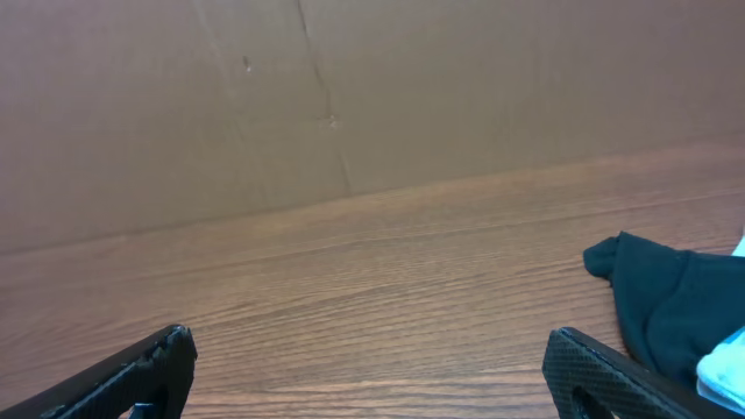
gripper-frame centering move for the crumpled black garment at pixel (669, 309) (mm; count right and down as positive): (212, 103)
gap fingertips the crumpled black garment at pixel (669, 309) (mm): 274
